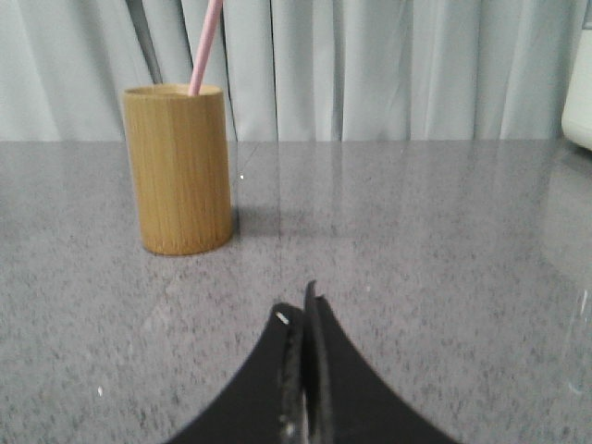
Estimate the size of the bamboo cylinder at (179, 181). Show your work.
True size ~ 15.3 cm
Opposite edges: (171, 84), (186, 254)
Apparent size = sqrt((186 - 171)**2 + (254 - 84)**2) = 171 px
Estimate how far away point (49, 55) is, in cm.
74.4
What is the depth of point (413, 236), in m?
0.410
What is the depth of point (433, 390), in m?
0.236
